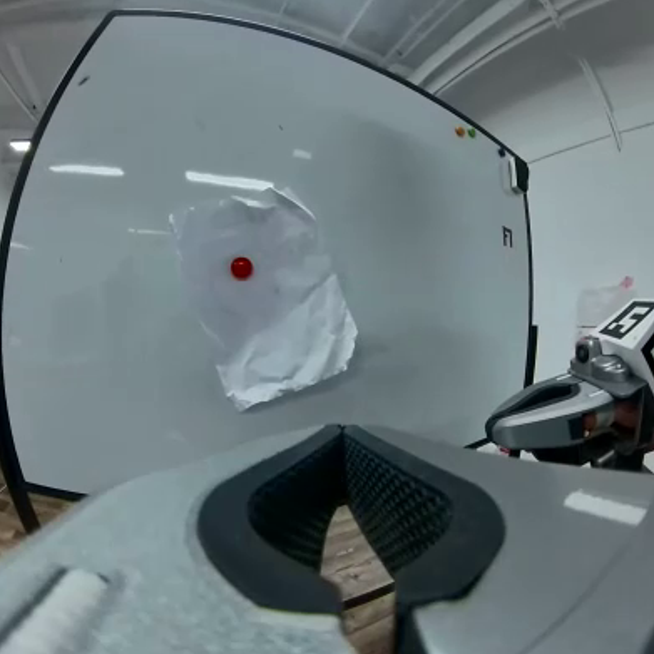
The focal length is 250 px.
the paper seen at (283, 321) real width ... 21.5 centimetres
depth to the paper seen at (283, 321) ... 36.1 centimetres
